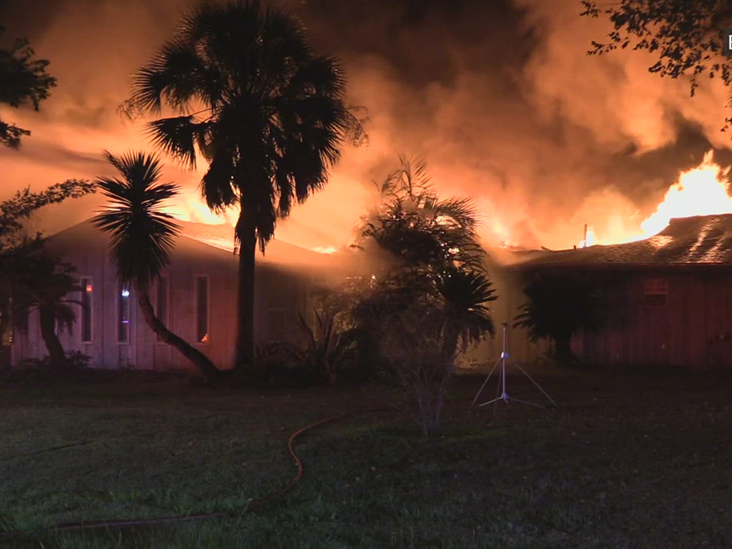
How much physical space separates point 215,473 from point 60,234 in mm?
17292

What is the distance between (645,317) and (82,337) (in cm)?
1545

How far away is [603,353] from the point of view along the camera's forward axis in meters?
23.3

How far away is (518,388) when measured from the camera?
15812 millimetres

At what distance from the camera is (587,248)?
25777 millimetres

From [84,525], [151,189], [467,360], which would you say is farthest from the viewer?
[467,360]

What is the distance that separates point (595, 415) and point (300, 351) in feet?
26.3

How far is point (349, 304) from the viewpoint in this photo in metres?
19.3

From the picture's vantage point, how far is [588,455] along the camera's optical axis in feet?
28.8

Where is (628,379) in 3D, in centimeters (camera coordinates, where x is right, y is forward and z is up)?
(567, 1835, -227)

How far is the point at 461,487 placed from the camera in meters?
7.81

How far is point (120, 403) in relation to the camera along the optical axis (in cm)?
1496

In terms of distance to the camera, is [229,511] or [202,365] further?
[202,365]

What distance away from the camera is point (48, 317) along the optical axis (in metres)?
22.8

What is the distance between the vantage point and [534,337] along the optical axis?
2263cm

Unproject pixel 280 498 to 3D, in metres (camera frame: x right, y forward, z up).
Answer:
(-0.75, 7.60, -1.98)

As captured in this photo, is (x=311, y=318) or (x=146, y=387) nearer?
(x=146, y=387)

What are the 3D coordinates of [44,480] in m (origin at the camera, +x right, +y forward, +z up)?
(-3.23, 8.73, -2.07)

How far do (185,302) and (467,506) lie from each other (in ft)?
54.6

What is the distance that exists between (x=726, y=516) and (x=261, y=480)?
420cm

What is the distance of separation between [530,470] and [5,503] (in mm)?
4858

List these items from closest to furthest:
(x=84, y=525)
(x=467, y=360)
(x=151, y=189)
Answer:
(x=84, y=525)
(x=151, y=189)
(x=467, y=360)

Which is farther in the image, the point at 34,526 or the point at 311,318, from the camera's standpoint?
the point at 311,318
